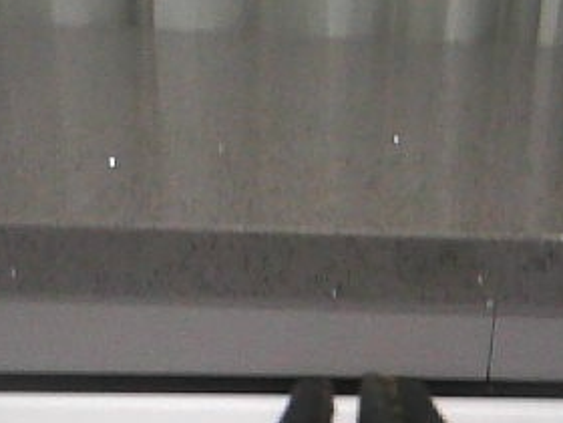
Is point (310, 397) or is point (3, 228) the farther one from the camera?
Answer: point (3, 228)
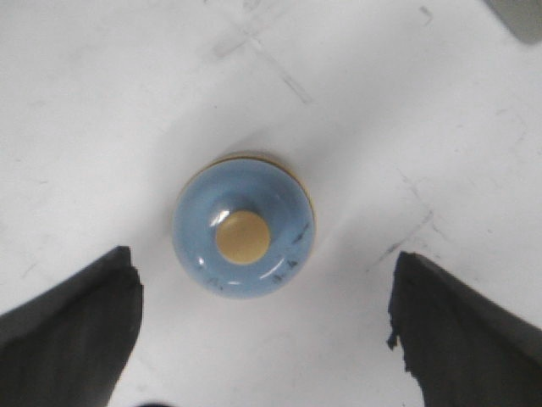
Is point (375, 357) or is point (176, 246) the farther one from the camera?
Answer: point (375, 357)
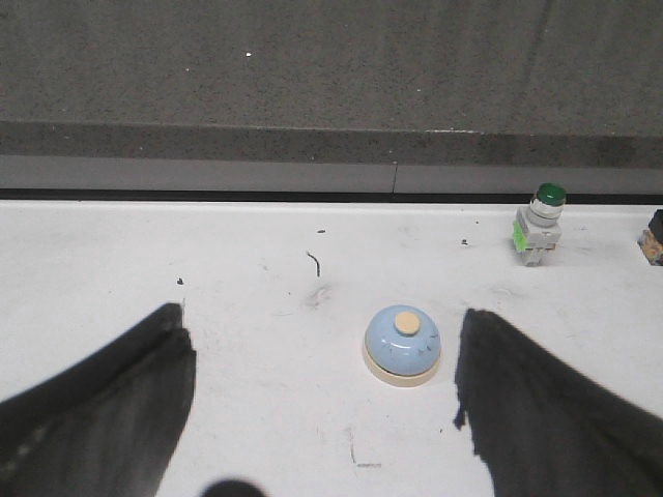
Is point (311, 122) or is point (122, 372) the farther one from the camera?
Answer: point (311, 122)
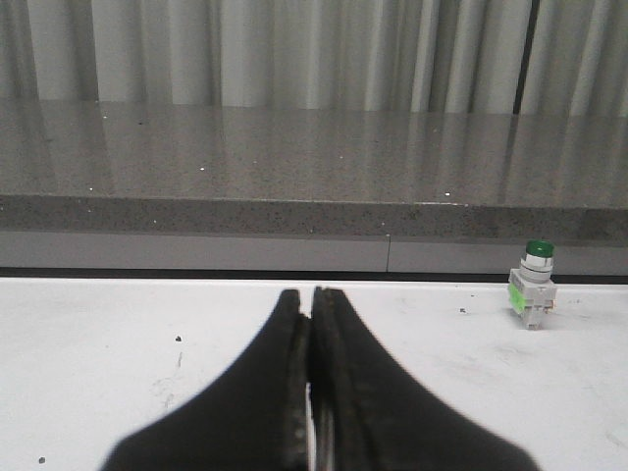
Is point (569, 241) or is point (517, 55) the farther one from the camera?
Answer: point (517, 55)
